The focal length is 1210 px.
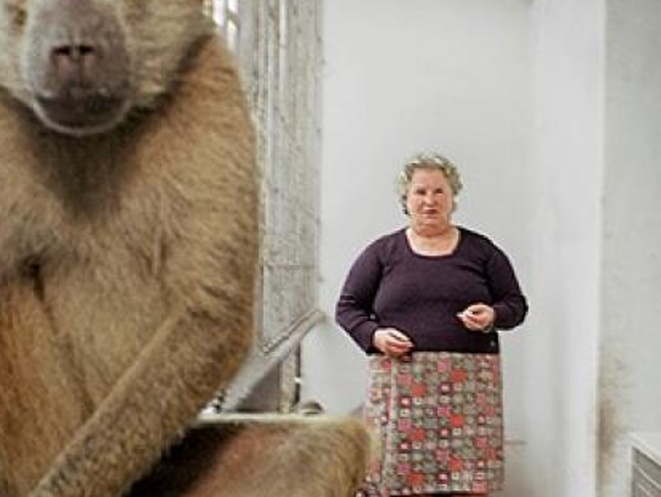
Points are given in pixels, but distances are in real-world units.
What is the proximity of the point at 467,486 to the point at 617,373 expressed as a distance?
0.92 metres

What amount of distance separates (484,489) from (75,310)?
379cm

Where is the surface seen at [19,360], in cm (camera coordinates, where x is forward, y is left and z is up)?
(127, 32, -11)

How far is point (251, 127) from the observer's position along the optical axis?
4.49ft

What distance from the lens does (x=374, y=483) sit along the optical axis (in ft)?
16.0

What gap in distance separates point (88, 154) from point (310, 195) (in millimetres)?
4560

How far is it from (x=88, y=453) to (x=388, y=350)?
3634 millimetres

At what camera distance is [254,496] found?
1373mm

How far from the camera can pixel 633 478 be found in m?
3.74

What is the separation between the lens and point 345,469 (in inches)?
55.3

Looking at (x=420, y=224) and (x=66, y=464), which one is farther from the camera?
(x=420, y=224)

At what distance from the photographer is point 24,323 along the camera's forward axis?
50.6 inches

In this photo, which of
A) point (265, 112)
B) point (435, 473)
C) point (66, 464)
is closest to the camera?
point (66, 464)

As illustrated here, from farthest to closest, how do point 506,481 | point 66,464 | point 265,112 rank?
point 506,481 > point 265,112 > point 66,464

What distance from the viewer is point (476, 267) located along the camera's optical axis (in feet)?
16.2

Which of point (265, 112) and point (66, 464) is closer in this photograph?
point (66, 464)

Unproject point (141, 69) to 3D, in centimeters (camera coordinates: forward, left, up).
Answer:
(122, 19, 18)

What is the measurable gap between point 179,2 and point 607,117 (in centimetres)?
318

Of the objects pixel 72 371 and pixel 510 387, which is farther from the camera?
pixel 510 387

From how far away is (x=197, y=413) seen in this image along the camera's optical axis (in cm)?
127

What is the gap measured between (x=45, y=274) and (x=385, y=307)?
3.65m

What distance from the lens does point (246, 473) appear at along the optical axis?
4.58ft

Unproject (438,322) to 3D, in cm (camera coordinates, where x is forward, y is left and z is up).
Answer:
(485, -43, -30)
